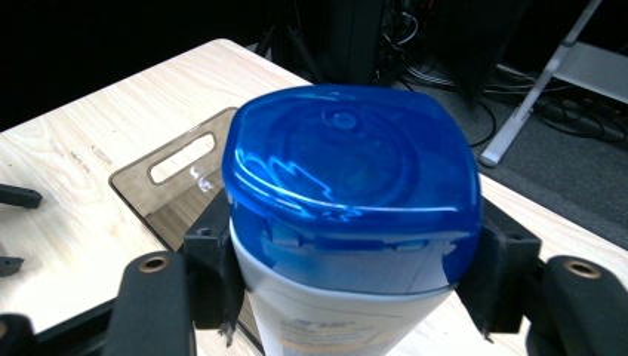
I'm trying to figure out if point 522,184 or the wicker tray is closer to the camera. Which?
wicker tray not visible
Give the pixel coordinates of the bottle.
348,215
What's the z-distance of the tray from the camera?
35 cm
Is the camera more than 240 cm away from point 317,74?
no
